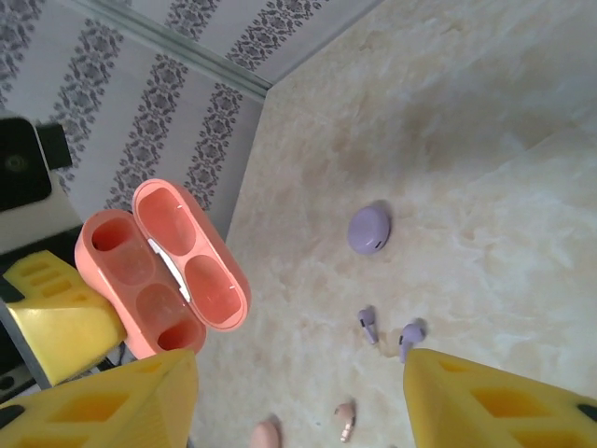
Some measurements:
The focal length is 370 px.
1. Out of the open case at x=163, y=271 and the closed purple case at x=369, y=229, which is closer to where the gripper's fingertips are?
The open case.
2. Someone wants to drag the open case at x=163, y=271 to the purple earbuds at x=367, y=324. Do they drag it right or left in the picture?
Right.
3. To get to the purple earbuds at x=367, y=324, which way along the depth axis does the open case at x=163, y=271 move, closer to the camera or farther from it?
Farther.
